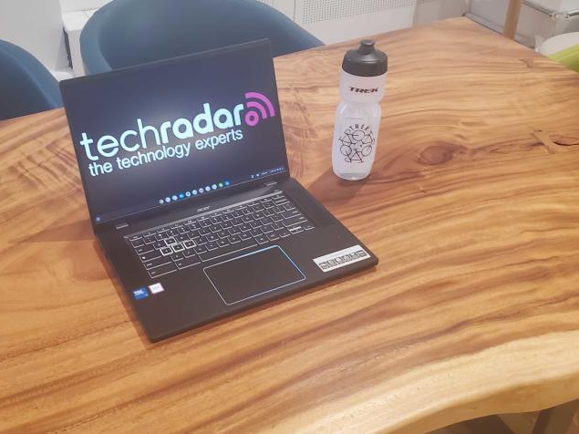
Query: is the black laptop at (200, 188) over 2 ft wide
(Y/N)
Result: N
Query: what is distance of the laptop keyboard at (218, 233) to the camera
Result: 4.3 ft
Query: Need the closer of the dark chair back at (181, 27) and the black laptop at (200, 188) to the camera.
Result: the black laptop
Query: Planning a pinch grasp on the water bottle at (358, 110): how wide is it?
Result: 0.2 ft
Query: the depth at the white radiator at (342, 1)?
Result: 11.8 ft
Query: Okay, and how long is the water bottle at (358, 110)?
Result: 0.7 ft
